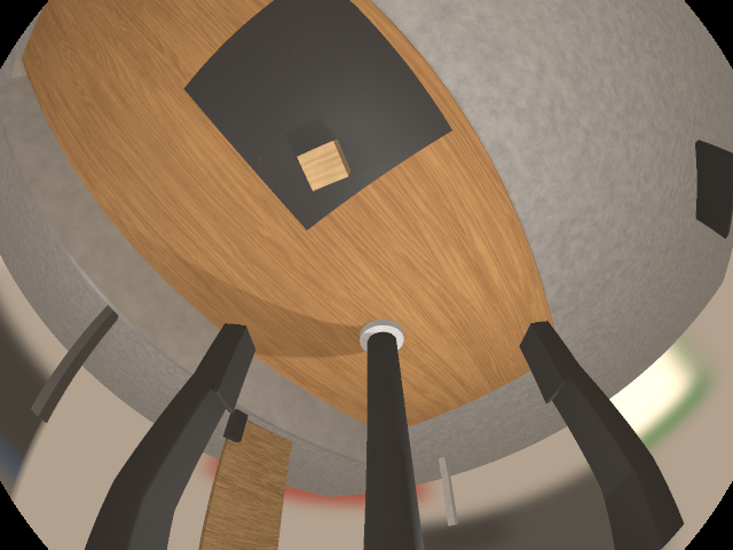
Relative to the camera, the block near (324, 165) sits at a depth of 307 millimetres.
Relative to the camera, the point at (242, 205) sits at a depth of 381 millimetres.
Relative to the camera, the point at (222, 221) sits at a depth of 394 millimetres.
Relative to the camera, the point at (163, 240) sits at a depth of 407 millimetres.
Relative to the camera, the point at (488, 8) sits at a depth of 548 millimetres.
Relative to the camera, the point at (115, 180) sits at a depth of 329 millimetres.
